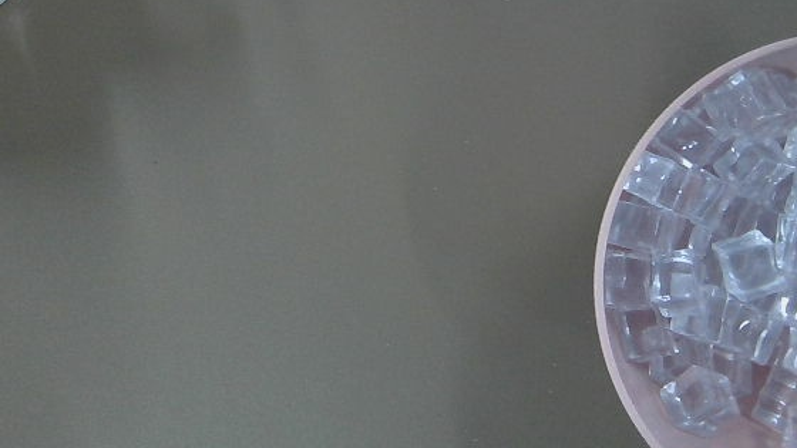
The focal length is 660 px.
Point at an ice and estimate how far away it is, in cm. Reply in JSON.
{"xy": [698, 398], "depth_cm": 29.3}
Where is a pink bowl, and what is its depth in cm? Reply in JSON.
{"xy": [745, 445], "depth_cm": 29.6}
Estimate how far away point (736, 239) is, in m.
0.294
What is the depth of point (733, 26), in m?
0.355
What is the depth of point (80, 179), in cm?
36.5
